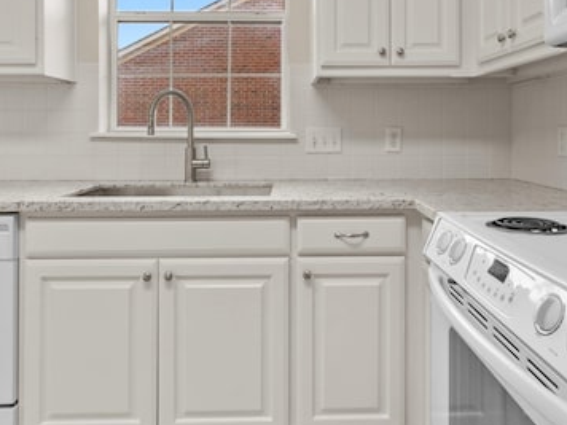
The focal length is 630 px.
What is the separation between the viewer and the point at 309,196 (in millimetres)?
2115

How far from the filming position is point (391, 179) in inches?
108

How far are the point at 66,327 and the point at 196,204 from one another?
58 centimetres

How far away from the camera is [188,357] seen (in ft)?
6.88

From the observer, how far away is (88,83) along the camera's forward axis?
277 centimetres

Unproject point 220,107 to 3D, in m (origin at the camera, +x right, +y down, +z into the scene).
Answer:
(-0.29, -0.48, 2.90)

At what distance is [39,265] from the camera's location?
2058mm

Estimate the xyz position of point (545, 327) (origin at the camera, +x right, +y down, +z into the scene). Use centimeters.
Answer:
(37, 16, 90)

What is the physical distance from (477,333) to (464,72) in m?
1.54

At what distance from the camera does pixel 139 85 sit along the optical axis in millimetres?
2892

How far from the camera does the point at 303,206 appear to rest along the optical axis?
2.04m

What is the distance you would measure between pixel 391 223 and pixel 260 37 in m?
1.27

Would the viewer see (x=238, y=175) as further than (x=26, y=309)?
Yes

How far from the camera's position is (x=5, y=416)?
2098 millimetres

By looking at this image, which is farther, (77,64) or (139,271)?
(77,64)

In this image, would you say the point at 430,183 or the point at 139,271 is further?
the point at 430,183

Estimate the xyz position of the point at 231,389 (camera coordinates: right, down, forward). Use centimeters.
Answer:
(-17, 58, 211)

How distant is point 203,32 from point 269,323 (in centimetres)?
147

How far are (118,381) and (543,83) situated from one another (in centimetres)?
191

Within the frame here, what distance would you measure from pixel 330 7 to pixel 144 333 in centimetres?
137

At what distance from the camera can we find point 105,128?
9.18 ft
